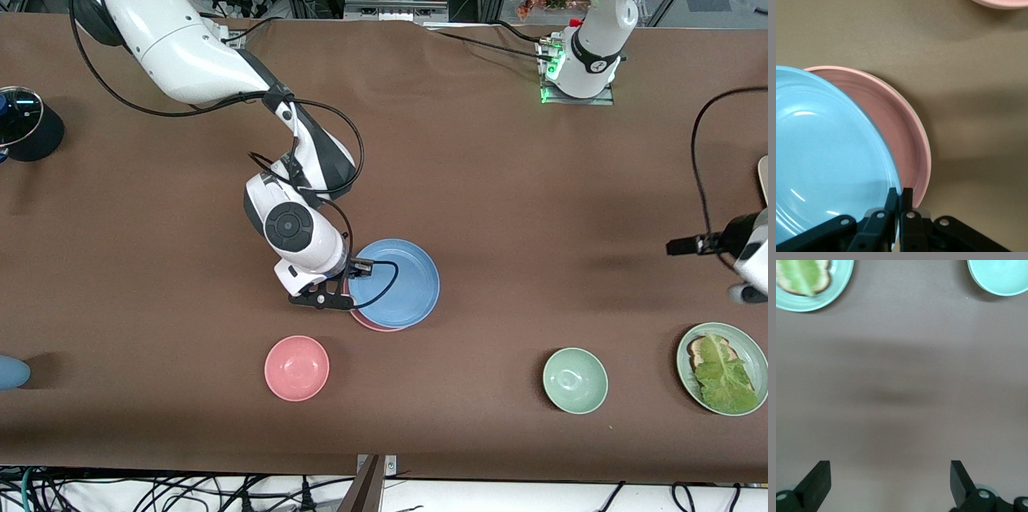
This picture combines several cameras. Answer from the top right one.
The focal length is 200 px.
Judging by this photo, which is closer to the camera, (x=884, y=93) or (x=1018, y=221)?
(x=884, y=93)

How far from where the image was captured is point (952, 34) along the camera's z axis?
200 millimetres

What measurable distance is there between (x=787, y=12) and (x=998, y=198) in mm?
318

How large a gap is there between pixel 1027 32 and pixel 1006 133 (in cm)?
10.2

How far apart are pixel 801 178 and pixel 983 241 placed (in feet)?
0.481

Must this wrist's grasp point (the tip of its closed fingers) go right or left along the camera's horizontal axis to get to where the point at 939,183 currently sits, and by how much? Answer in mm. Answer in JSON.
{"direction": "right", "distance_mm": 45}

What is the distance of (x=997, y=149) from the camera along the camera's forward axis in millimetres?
217

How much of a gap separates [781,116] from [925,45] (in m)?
0.147

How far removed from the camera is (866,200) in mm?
165

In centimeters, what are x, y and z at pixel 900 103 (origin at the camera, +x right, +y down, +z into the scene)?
(-0.1, -2.3, 20.5)

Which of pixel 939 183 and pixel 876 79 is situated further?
pixel 939 183

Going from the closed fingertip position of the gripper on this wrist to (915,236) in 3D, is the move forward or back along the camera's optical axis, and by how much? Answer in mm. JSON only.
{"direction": "back", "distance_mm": 71}

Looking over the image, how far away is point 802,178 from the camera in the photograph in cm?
17.3

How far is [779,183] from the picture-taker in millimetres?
178

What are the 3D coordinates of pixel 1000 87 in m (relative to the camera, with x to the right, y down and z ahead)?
(0.102, -0.040, 0.203)

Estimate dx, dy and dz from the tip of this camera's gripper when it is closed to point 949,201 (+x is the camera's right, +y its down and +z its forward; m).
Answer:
(0.059, 0.032, 0.080)

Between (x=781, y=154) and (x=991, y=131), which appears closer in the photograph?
(x=781, y=154)

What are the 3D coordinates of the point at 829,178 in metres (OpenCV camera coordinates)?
(-0.058, 0.042, 0.168)

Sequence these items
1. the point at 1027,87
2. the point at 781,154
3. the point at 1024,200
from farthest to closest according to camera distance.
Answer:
1. the point at 1024,200
2. the point at 1027,87
3. the point at 781,154

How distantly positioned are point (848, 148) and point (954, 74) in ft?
0.426

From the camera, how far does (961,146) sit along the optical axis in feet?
0.739

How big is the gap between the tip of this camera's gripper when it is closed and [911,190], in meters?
0.017

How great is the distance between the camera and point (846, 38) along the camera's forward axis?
0.224 meters

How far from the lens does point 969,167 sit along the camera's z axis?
229mm

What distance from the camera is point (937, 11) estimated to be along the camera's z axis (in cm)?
19.7

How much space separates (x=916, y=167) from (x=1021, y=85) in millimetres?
137

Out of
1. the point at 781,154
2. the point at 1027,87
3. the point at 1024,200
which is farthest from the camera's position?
the point at 1024,200
